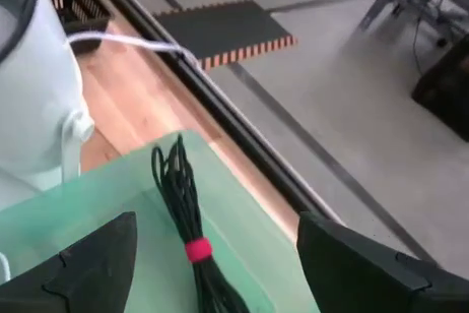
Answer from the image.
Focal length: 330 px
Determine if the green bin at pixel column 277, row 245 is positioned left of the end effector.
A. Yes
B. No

B.

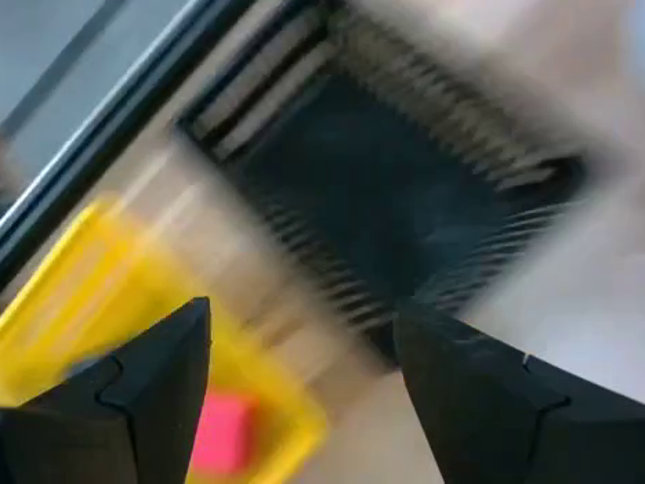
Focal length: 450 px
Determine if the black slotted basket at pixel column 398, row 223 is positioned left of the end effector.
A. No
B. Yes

A.

